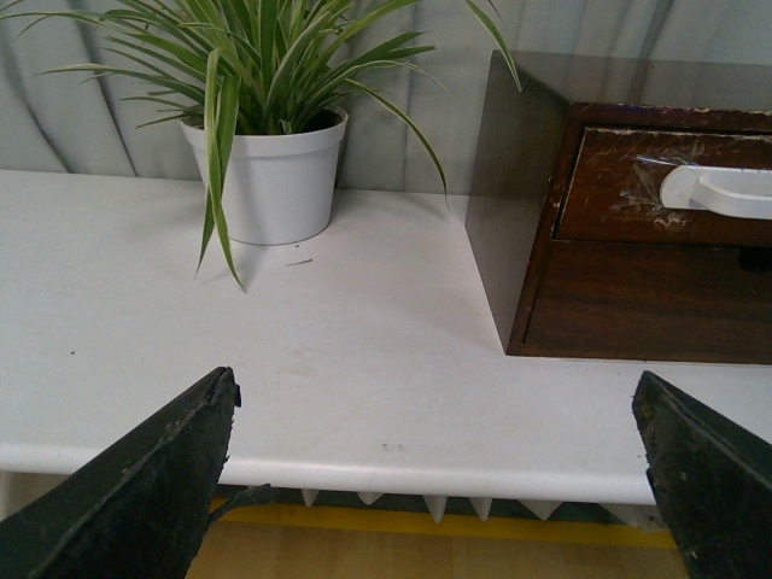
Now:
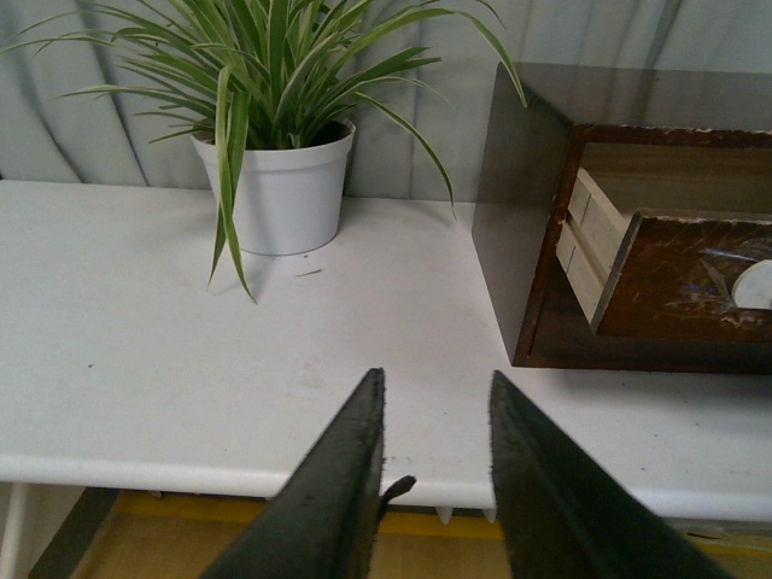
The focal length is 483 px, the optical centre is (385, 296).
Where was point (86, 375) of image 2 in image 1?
[68, 362]
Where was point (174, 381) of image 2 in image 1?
[159, 369]
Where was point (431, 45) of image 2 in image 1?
[425, 30]
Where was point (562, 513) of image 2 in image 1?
on the gripper
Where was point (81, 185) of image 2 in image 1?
[67, 174]
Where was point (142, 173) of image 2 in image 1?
[131, 162]
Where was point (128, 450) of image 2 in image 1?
[110, 437]
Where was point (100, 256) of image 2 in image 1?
[86, 244]
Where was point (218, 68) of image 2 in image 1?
[208, 51]
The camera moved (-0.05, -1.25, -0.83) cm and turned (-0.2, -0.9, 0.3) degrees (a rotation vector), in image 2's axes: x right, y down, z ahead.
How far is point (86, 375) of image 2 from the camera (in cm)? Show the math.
Same point in image 1: (68, 362)
Lens distortion: small
With the camera's turn undone = (68, 362) rotated by (0.2, 0.9, -0.3) degrees = (79, 361)
Disparity in y = 361 - 375 = -14 px
Pixels from centre = 361 - 296 = 65 px
Depth = (focal length × move down - pixels from centre × move ahead) / disparity = (483 × (-1.25) - 65 × (-0.83)) / (-14) = (-603.75 - (-53.95)) / (-14) = -549.8 / (-14) = 39.3 cm
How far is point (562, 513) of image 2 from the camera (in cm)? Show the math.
Same point in image 1: it moves with the camera, so can't triangulate
Estimated depth ≈ 6.6 cm
